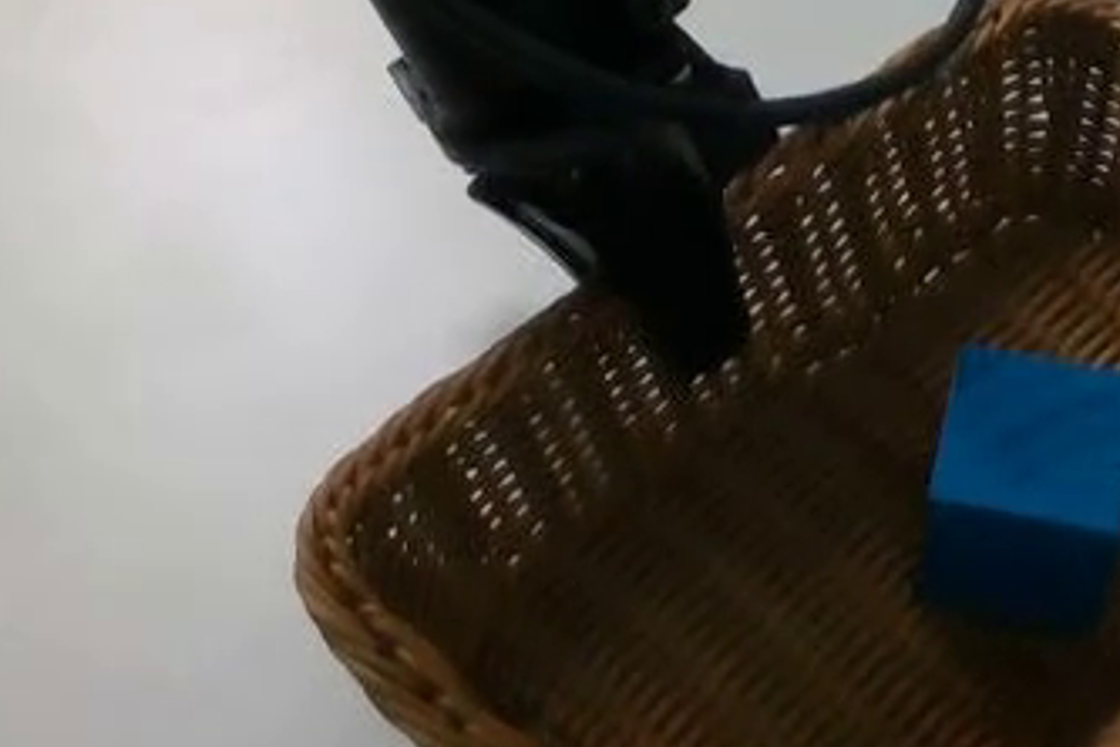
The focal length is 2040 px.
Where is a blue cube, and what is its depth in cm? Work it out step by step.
Position in the image: (1037, 445)
Edge pixels: (1008, 622), (1053, 357)
Span in pixels = √((1053 − 1008)² + (622 − 357)²) = 269 px
Physical span ≈ 7.3 cm
Depth = focal length × physical span ÷ span in pixels = 2040 × 7.3 ÷ 269 = 55.4 cm
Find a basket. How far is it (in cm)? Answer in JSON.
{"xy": [607, 580], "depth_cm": 55.4}
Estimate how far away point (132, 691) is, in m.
0.54
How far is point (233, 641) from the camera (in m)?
0.55
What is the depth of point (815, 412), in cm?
58.9
